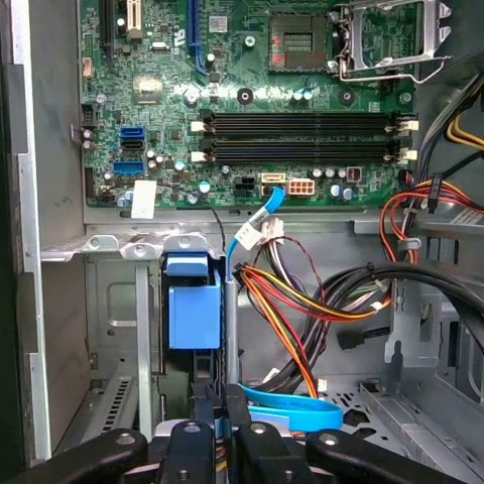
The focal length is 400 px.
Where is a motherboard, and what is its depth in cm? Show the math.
Position in the image: (216, 100)
Edges: (82, 103), (412, 103)
Apparent size = 412 − 82 = 330 px
Real size ≈ 24.0 cm
Distance from the camera = focal length × real size / apparent size = 400 × 24.0 / 330 = 29.1 cm
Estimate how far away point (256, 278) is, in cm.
26.1
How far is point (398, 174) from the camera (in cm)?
29.4
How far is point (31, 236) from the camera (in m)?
0.150
